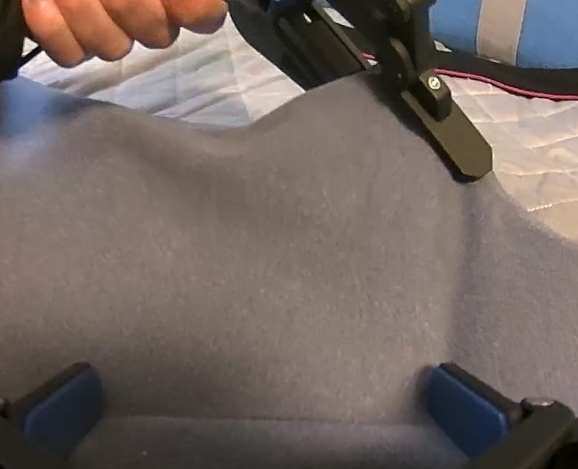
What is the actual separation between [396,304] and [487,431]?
2.25 inches

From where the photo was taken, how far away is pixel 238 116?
32.4 centimetres

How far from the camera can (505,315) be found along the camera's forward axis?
0.153 meters

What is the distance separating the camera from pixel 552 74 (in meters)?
0.396

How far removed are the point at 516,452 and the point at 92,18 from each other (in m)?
0.199

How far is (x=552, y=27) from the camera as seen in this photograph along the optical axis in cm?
41.1

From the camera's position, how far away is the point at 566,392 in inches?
4.87

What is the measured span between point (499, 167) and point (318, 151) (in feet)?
0.506

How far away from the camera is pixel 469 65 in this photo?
41.7 cm

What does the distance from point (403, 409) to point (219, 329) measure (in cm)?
5.4

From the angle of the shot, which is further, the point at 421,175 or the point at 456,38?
the point at 456,38

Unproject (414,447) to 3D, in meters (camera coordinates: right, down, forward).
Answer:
(0.031, 0.051, 0.114)

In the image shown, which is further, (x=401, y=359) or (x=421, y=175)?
(x=421, y=175)

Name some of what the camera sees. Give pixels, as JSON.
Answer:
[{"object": "grey-blue garment", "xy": [200, 253]}]

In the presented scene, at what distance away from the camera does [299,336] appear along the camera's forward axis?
0.450ft

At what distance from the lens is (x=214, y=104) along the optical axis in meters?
0.341

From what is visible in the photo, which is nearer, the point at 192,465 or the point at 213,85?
the point at 192,465

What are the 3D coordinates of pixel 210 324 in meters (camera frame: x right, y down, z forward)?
(-0.022, 0.025, 0.138)
